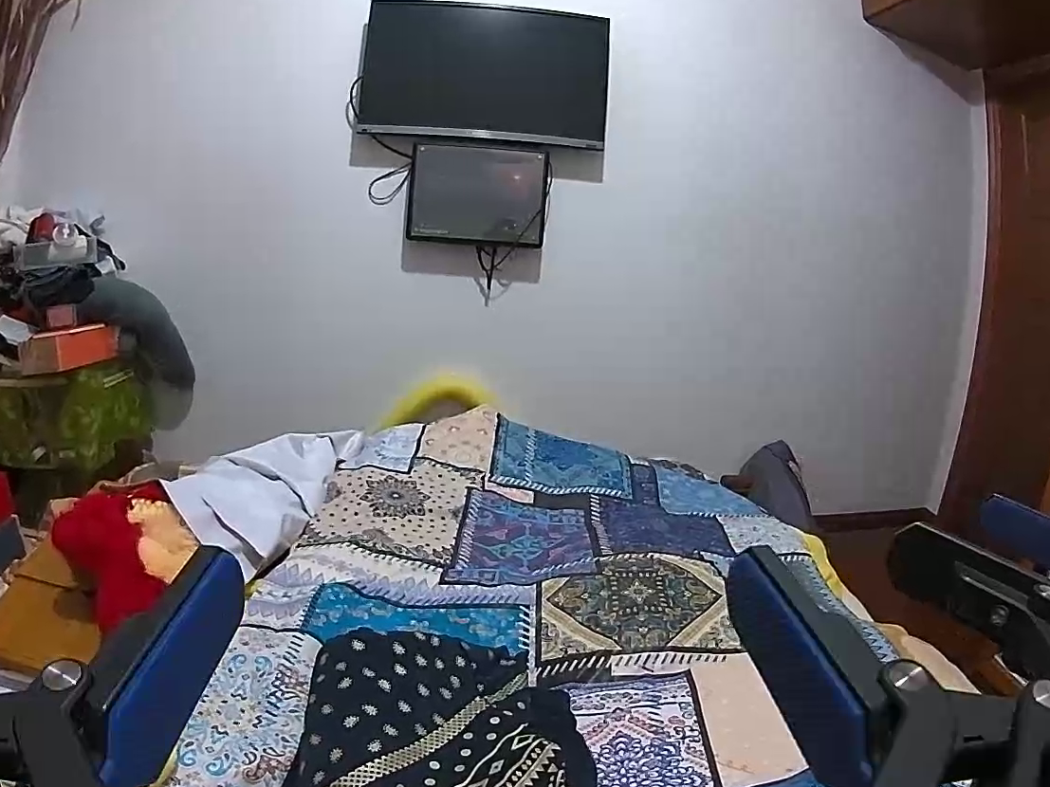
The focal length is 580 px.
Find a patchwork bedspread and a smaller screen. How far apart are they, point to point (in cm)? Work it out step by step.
Patchwork bedspread: pixel (580, 535), depth ≈ 84.1 cm
Smaller screen: pixel (480, 193), depth ≈ 165.4 cm
Gap across the image ≈ 80.3 cm
Depth gap = 165.4 - 84.1 = 81.3 cm
Total distance = √(gap across the image² + depth gap²) = √(80.3² + 81.3²) = 114.3 cm
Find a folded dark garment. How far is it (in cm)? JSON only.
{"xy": [437, 762], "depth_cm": 37.8}
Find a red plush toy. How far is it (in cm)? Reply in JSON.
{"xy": [115, 554], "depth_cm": 59.1}
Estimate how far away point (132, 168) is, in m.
1.627
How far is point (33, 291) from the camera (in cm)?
129.3
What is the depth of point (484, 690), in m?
0.473
